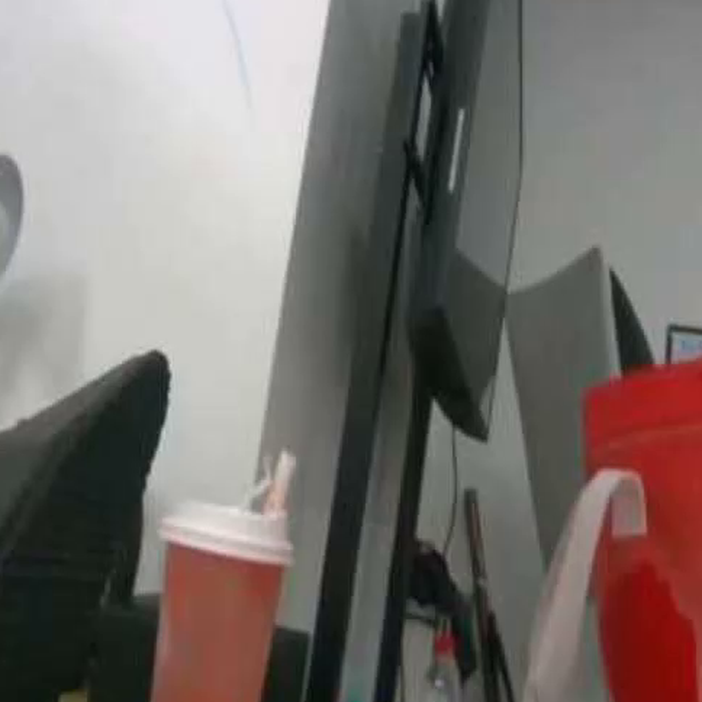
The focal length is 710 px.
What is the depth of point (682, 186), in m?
2.744
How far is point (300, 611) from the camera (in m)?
1.079
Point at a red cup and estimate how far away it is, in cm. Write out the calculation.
Pixel: (208, 673)
Opposite edges: (156, 647), (269, 656)
Apparent span = sqrt((269 - 156)^2 + (656 - 647)^2) = 113 px
Actual span: about 6.9 cm
Distance = focal length * actual span / apparent span = 710 * 6.9 / 113 = 43.4 cm
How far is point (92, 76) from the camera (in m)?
1.010
